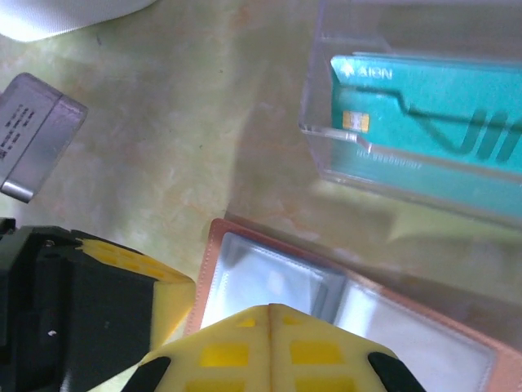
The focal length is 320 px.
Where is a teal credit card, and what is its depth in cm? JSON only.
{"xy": [453, 110], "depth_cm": 10.8}
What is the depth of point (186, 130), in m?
0.208
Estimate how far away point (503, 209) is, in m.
0.127
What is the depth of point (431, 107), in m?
0.111
